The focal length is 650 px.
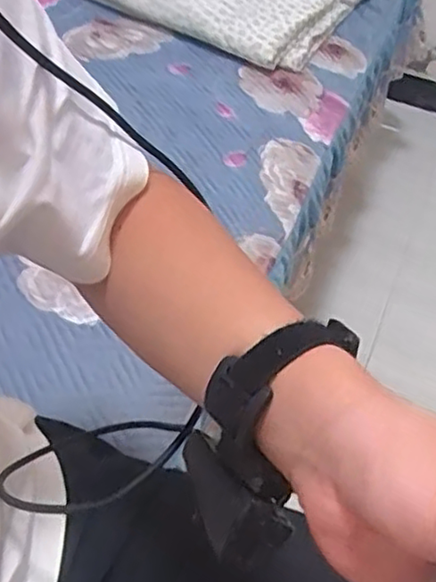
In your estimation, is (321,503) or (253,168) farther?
(253,168)

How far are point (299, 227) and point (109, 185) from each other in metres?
0.593

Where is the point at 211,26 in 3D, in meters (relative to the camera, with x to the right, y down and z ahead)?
(-0.010, -0.419, 1.027)

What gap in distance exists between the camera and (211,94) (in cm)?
98.1

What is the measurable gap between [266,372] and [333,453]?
49mm

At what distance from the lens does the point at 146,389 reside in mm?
666

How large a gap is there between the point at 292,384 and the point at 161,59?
0.868 metres

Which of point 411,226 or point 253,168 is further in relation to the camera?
point 411,226

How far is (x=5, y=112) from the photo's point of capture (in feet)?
0.969

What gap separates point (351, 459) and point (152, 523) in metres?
0.268

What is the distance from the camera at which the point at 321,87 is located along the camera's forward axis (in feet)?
3.365

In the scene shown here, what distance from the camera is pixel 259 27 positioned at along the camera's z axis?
3.335ft

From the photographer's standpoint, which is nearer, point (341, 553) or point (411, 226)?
point (341, 553)

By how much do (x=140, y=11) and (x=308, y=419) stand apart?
3.127 feet

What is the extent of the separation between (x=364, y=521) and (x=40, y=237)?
20.2cm

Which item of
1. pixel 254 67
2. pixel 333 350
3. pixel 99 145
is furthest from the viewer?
pixel 254 67

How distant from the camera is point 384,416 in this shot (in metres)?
0.249

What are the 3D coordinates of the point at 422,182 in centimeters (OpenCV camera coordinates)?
(52.8, -28.0, 167.8)

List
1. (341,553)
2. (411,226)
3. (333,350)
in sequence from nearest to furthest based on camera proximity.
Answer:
(341,553) → (333,350) → (411,226)

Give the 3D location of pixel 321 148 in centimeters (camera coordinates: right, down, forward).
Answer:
(15.4, -21.1, 96.4)

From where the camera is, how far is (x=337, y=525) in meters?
0.259

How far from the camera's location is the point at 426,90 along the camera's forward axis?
1742 millimetres

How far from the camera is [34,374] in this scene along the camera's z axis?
2.125ft
